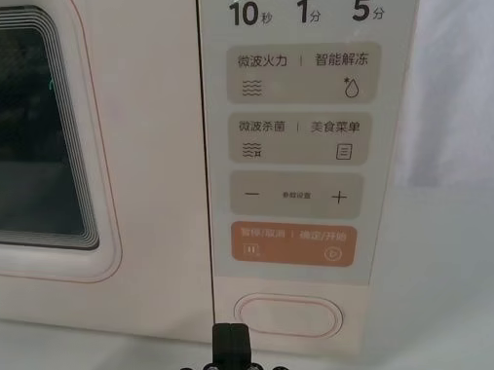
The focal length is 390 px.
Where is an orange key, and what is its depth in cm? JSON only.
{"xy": [293, 243], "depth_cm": 18.5}
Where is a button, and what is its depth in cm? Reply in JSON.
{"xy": [287, 315], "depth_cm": 20.6}
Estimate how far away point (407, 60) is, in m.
0.14
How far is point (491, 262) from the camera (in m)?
0.31
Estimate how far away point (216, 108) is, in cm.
16.2
